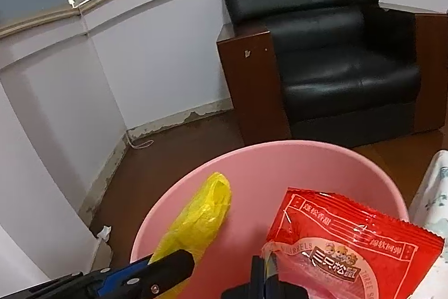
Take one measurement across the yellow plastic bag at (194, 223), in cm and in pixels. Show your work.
Actual size: about 2.9 cm
Opposite edges: (179, 213), (214, 238)
Size in the image = sqrt((214 - 179)^2 + (238 - 213)^2) = 43 px
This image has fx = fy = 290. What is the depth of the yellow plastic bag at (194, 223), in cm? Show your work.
Distance from the camera = focal length * actual size / size in the image = 290 * 2.9 / 43 = 19.6 cm
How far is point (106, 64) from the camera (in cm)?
142.5
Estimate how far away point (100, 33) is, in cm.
129.4
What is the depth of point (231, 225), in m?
0.333
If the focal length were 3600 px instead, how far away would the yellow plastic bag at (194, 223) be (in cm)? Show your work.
Distance from the camera = focal length * actual size / size in the image = 3600 * 2.9 / 43 = 242.8 cm
